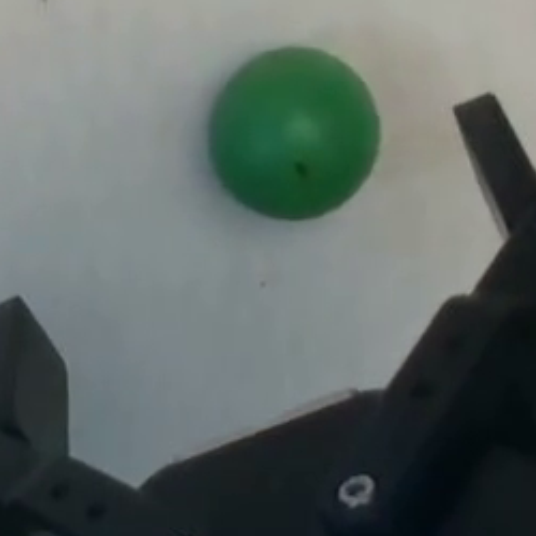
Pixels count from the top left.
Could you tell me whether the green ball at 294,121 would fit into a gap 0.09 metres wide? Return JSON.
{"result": true}

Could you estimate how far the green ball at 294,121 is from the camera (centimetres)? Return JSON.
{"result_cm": 32.3}

